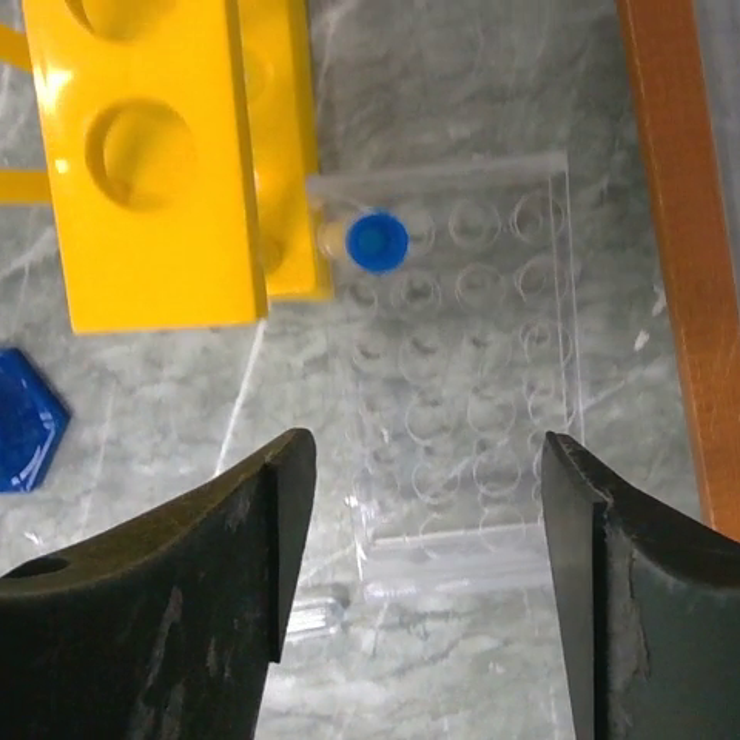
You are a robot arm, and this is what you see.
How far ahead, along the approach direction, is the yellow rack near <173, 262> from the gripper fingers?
0.8in.
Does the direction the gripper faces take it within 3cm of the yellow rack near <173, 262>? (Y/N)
N.
